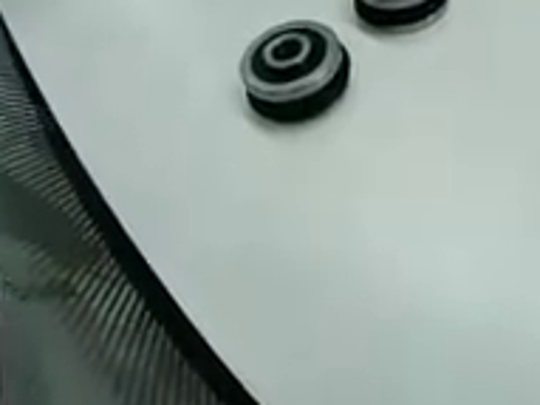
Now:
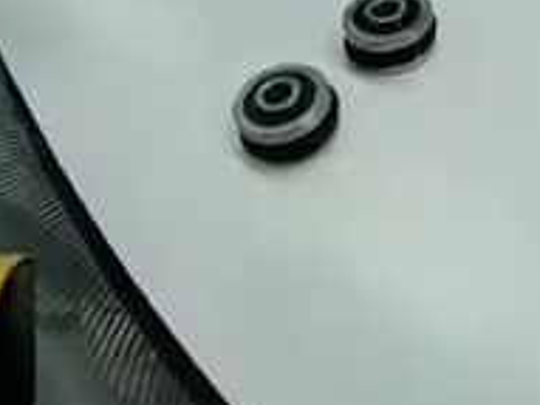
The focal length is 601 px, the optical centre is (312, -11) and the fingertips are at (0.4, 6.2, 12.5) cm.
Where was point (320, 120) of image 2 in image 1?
[331, 77]
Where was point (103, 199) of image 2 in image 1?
[105, 164]
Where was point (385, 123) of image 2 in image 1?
[397, 83]
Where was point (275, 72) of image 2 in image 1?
[284, 28]
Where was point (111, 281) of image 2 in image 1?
[113, 249]
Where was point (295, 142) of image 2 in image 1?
[305, 99]
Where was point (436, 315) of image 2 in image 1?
[449, 284]
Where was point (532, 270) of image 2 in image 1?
out of view
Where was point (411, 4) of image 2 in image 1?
out of view
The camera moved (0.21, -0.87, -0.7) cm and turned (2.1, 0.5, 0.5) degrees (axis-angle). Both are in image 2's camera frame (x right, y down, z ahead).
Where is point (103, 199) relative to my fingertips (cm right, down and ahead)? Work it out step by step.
Match in image 1: (105, 164)
Lens distortion: too large to triangulate
Depth ≈ 24.6 cm
Right of the camera ≈ -9.4 cm
Down from the camera ≈ 9.4 cm
Offset = (right, down, depth) - fingertips = (-9.4, 9.4, 24.6) - (0.4, 6.2, 12.5) = (-9.8, 3.2, 12.1) cm
If I closed now, would that point be between the fingertips? no
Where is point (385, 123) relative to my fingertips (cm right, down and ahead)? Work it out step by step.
Match in image 1: (397, 83)
Lens distortion: small
With the camera's turn undone = (397, 83) rotated by (-2.1, -0.5, -0.5) degrees = (393, 105)
Shift in y = 105 - 123 = -18 px
Pixels from centre = 105 - (-11) = 116 px
Depth = (focal length · move down - pixels from centre · move ahead) / shift = (601 · (-0.87) - 116 · (-0.7)) / (-18) = (-522.87 - (-81.2)) / (-18) = -441.67 / (-18) = 24.5 cm
Right of the camera ≈ 3.1 cm
Down from the camera ≈ 5.6 cm
Offset = (right, down, depth) - fingertips = (3.1, 5.6, 24.5) - (0.4, 6.2, 12.5) = (2.7, -0.6, 12.0) cm
If I closed now, would that point be between the fingertips? no
